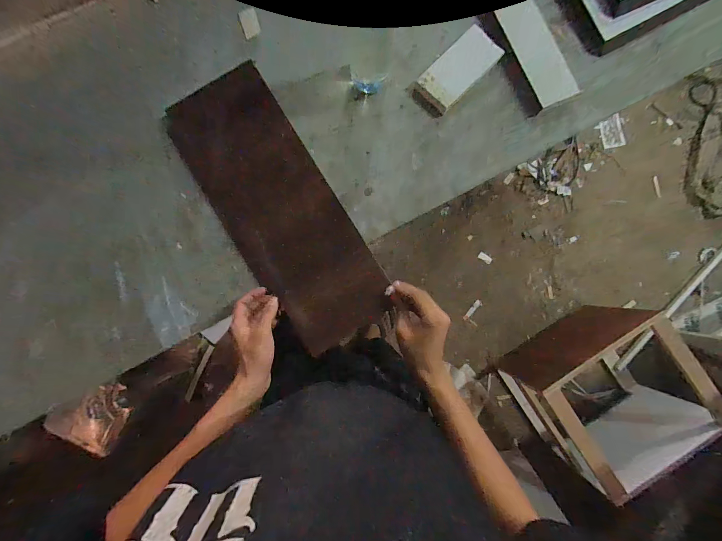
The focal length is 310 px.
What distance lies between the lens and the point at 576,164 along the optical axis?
1.264 meters

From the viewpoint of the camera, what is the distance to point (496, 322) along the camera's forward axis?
4.501ft

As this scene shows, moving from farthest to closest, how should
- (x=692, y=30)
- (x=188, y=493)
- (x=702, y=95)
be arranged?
(x=702, y=95), (x=692, y=30), (x=188, y=493)

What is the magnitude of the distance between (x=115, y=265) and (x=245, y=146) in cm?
29.1

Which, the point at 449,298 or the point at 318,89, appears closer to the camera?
the point at 318,89

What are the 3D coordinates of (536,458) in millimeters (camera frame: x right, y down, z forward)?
(669, 715, 1187)

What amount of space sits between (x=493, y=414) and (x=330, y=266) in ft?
3.906

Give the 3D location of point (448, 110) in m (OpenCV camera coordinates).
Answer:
(0.144, -0.264, 0.515)

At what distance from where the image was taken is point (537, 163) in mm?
1266

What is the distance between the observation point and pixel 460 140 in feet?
1.705

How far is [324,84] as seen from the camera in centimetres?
52.7

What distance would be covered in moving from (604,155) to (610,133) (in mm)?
86

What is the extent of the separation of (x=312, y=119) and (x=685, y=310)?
159.1 cm

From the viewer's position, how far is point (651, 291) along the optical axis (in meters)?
1.236

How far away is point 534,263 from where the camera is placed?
131.9 cm

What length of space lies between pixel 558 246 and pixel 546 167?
1.079 ft

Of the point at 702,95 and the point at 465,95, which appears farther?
the point at 702,95

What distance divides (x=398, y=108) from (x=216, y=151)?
0.315 metres

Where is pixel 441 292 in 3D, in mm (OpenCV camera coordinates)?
(336, 93, 1298)

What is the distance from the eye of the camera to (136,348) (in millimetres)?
504

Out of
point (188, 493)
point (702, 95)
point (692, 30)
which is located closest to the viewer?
point (188, 493)

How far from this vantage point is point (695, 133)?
3.844 ft

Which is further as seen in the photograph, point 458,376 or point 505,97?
point 458,376
